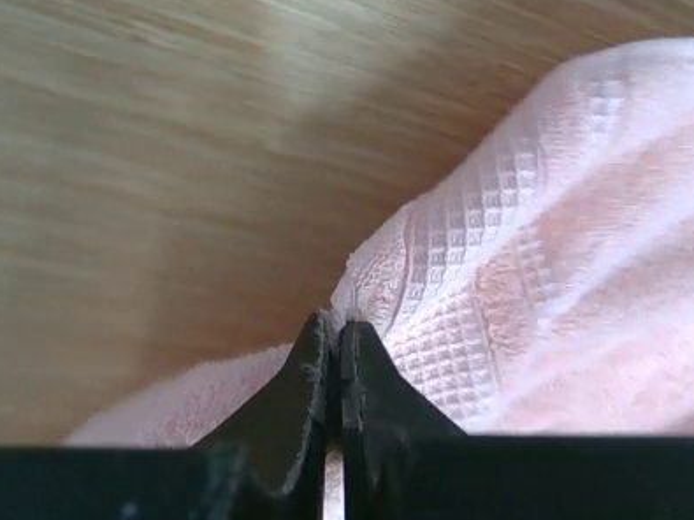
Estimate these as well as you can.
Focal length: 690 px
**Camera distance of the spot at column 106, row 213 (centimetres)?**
18.5 centimetres

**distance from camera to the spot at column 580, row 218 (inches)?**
7.9 inches

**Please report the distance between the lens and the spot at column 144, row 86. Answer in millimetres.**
171 millimetres

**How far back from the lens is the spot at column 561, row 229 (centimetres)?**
20.0 centimetres

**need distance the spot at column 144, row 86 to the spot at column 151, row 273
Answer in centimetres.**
5.4 centimetres

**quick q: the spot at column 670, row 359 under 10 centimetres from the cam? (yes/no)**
no

